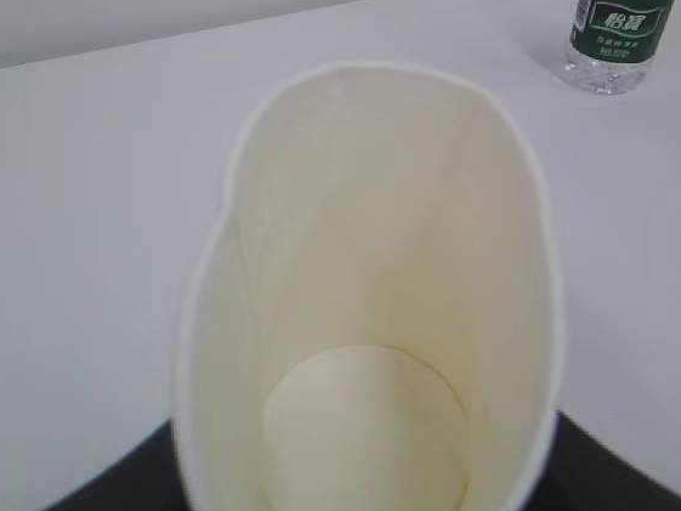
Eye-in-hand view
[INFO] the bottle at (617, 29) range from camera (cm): 39.3
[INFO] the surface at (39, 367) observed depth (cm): 28.3
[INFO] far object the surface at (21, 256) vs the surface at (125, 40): surface at (125, 40)
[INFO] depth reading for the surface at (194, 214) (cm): 35.0
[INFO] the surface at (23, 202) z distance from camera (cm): 36.0
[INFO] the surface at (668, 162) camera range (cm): 37.1
